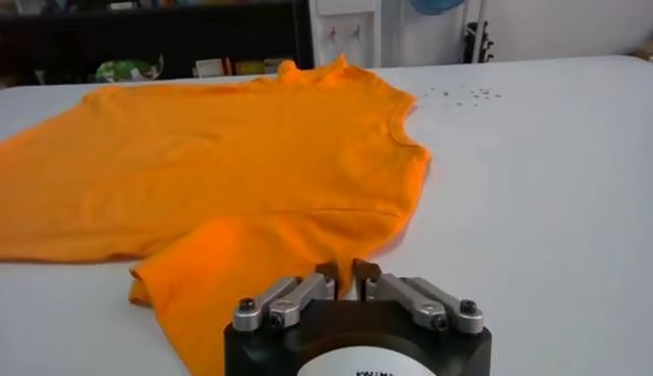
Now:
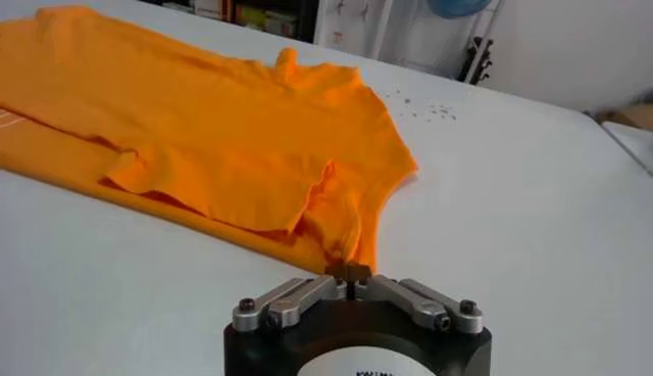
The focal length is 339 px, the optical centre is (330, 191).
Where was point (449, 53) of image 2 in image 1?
[446, 47]
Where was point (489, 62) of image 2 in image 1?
[489, 43]
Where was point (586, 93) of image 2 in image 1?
[597, 44]
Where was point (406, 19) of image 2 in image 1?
[396, 27]
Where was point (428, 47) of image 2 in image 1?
[424, 47]
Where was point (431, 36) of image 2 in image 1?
[424, 35]
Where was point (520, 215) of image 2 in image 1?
[616, 166]
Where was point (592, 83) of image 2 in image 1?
[600, 32]
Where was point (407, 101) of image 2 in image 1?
[445, 93]
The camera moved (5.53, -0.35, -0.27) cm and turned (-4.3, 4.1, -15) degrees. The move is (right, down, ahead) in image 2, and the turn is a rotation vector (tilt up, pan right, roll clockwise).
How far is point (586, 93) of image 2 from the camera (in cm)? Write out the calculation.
Match in image 1: (597, 44)
Lens distortion: small
Corrected for the turn = (597, 44) rotated by (4.3, -4.1, 15) degrees = (597, 92)
Parallax in x = 597 - 586 = 11 px
Pixels from centre = 597 - 330 = 267 px
Depth = (focal length * move right - pixels from centre * move ahead) / parallax = (339 * 5.53 - 267 * (-0.27)) / 11 = (1874.67 - (-72.09)) / 11 = 1946.76 / 11 = 177.0 cm
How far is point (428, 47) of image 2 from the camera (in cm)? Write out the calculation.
Match in image 1: (424, 47)
Lens distortion: small
Corrected for the turn = (424, 47) rotated by (4.3, -4.1, 15) degrees = (439, 47)
Parallax in x = 439 - 428 = 11 px
Pixels from centre = 439 - 330 = 109 px
Depth = (focal length * move right - pixels from centre * move ahead) / parallax = (339 * 5.53 - 109 * (-0.27)) / 11 = (1874.67 - (-29.43)) / 11 = 1904.1 / 11 = 173.1 cm
